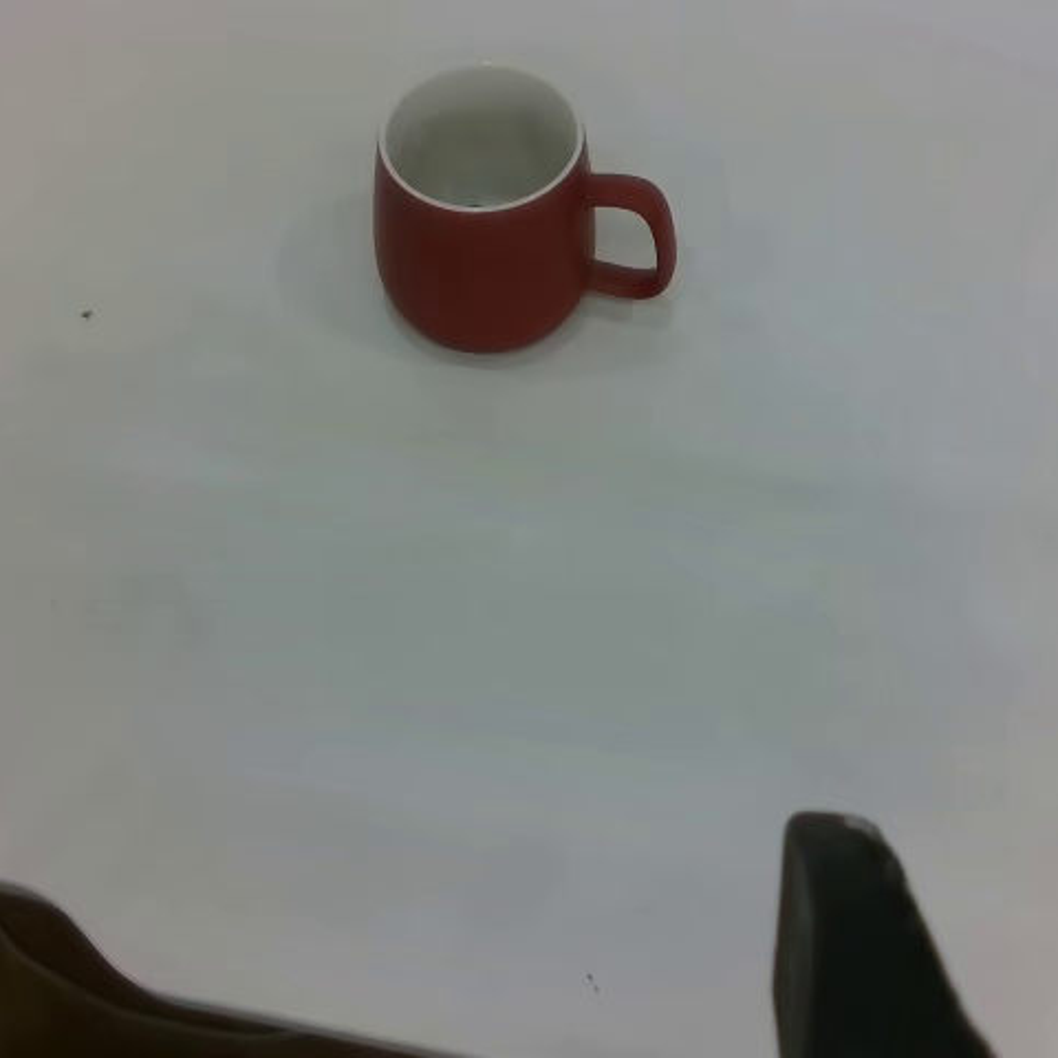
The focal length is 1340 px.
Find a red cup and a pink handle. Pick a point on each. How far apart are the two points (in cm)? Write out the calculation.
Red cup: at (521, 203), depth ≈ 50.1 cm
Pink handle: at (638, 197), depth ≈ 53.5 cm
Gap in the image plane ≈ 4.8 cm
Depth gap = 53.5 - 50.1 = 3.4 cm
Distance = sqrt(gap in the image plane^2 + depth gap^2) = sqrt(4.8^2 + 3.4^2) = 5.9 cm
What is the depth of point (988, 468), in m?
0.541
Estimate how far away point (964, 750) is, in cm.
48.5
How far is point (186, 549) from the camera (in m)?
0.534
